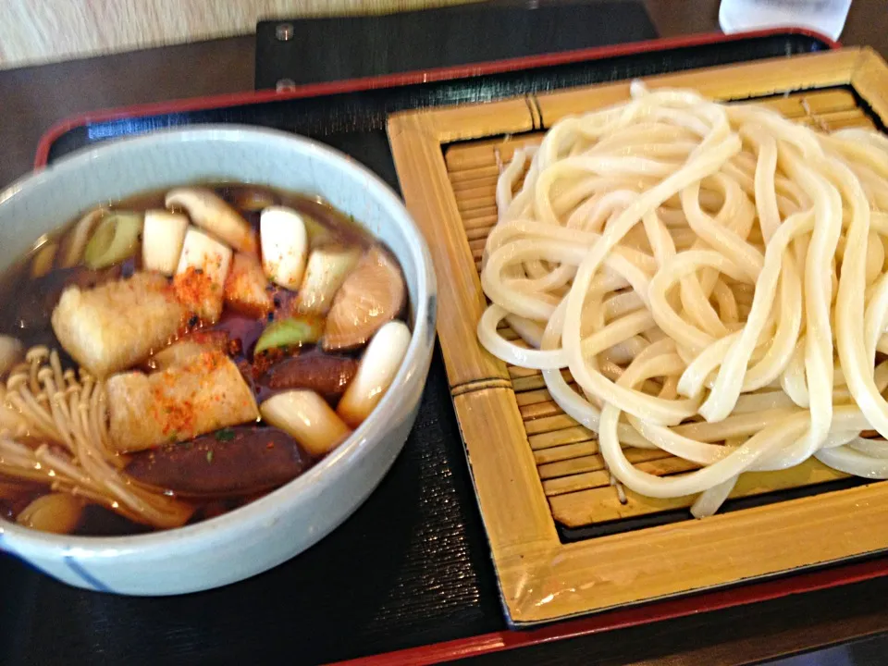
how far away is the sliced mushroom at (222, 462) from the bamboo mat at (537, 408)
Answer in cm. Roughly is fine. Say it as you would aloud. Thirteen centimetres
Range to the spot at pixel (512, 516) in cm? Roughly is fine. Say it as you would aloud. Thirty-two centimetres
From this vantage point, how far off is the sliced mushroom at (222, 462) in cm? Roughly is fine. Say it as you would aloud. Twenty-nine centimetres
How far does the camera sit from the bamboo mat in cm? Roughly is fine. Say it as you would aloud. Thirty-six centimetres
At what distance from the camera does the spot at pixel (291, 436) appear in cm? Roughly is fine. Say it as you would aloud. Thirty centimetres
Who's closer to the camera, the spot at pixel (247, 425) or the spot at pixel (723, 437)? The spot at pixel (247, 425)
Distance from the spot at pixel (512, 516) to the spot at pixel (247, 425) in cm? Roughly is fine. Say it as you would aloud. Nine centimetres
